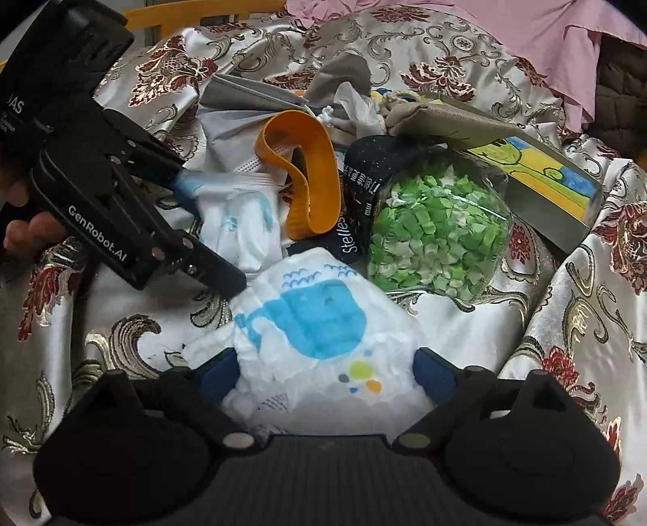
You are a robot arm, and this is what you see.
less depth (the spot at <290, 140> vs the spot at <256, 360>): spot at <256, 360>
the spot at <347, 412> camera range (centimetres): 10.5
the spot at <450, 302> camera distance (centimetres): 18.3
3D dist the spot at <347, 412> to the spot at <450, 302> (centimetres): 11.3
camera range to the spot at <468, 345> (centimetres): 16.3
